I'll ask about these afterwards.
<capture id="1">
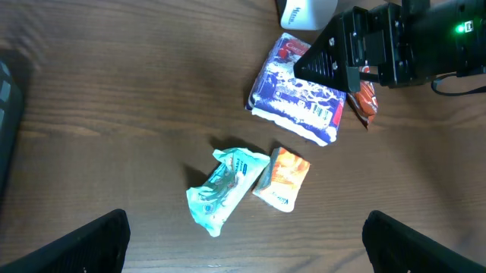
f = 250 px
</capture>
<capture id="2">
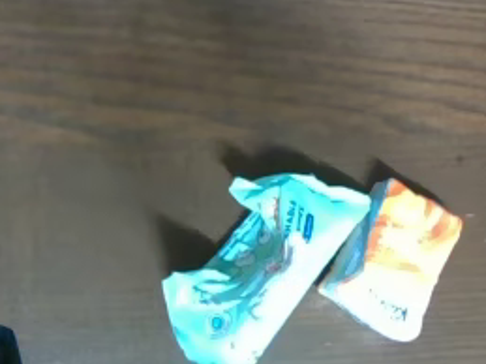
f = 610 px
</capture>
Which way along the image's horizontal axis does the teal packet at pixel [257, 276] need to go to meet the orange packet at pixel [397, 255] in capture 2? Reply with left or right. Right.
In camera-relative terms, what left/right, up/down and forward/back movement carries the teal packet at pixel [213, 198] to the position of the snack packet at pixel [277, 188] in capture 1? Right by 7.9 centimeters; up by 0.7 centimeters; forward by 2.3 centimeters.
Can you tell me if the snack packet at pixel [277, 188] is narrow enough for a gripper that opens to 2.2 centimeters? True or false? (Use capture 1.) False.
